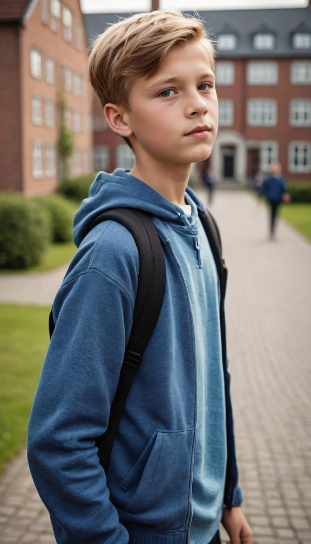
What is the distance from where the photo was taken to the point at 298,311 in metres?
9.41

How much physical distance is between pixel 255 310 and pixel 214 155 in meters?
44.8

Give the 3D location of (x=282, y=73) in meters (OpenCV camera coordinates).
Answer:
(11.06, -17.33, 50.22)

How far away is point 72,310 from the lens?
4.44 feet

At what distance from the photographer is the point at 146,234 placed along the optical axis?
1.45 metres

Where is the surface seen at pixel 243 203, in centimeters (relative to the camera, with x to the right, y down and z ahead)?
(552, -432, 3605)

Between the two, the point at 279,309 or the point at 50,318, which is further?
the point at 279,309

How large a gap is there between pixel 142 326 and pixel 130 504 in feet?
1.49

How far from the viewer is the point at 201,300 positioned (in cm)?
170

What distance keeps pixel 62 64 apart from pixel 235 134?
25.2 metres

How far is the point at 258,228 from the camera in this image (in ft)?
71.6

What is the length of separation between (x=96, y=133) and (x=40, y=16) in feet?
102

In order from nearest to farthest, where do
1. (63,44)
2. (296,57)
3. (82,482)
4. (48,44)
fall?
(82,482) → (48,44) → (63,44) → (296,57)

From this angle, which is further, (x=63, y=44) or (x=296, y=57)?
(x=296, y=57)

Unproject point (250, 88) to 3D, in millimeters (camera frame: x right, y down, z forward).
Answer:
(8343, -16103, 50566)

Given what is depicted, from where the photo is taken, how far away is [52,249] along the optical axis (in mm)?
17331

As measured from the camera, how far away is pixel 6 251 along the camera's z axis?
1395cm

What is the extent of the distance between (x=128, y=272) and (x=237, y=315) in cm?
796

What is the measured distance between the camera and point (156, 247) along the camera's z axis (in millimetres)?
1452

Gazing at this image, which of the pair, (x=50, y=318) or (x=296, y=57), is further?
(x=296, y=57)

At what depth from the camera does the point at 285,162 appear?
167 feet

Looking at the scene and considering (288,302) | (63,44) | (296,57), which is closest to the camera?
(288,302)

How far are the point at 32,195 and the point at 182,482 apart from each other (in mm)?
20472
